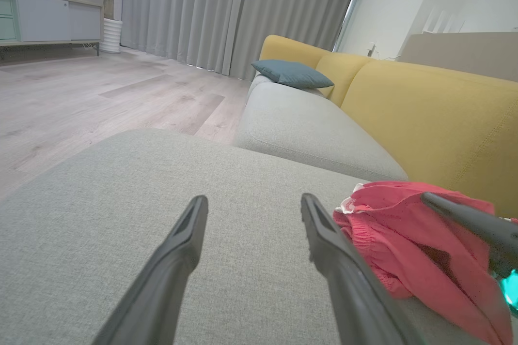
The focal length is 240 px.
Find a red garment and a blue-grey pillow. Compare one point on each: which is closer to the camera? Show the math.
Red garment: pixel (426, 256), depth ≈ 22.1 cm
Blue-grey pillow: pixel (292, 74), depth ≈ 164.9 cm
Comparison: 22.1 < 164.9
Closer to the camera: red garment
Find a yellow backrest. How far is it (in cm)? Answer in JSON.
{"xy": [467, 127], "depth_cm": 63.1}
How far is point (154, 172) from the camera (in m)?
0.342
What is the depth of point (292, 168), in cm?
47.1
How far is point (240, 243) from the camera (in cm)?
26.3
